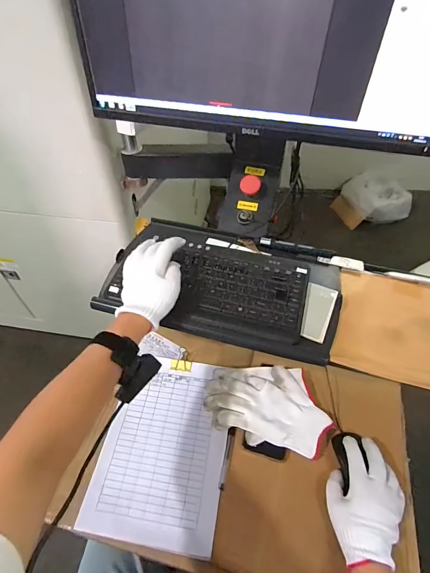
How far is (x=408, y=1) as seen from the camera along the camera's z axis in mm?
385

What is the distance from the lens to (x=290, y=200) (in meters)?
0.69

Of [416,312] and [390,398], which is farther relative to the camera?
[390,398]

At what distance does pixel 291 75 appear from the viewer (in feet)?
1.53

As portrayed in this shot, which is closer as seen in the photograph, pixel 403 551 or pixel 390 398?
pixel 403 551

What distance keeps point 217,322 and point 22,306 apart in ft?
3.21

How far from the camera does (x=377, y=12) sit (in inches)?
15.68

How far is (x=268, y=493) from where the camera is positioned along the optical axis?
521mm

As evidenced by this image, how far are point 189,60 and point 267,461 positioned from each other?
0.64 meters

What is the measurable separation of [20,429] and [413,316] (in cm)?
55.2

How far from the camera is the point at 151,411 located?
609 millimetres

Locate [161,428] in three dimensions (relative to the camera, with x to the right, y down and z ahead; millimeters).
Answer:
(-95, 255, 591)

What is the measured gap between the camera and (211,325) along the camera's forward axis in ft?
1.63

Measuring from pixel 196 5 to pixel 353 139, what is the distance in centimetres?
28.8

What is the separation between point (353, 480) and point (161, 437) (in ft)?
1.03

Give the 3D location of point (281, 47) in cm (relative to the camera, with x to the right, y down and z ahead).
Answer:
(9.1, -32.4, 44.7)

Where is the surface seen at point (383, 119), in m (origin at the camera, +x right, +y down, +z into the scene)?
(0.242, -0.240, 0.474)

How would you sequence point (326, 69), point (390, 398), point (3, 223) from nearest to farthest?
1. point (326, 69)
2. point (390, 398)
3. point (3, 223)

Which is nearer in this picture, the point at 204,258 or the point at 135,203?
the point at 204,258

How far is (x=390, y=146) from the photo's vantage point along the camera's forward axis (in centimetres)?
50.1

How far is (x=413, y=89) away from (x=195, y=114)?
0.32 m

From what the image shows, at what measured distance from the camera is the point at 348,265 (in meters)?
0.58

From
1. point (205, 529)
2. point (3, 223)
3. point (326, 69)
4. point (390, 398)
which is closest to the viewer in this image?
point (326, 69)
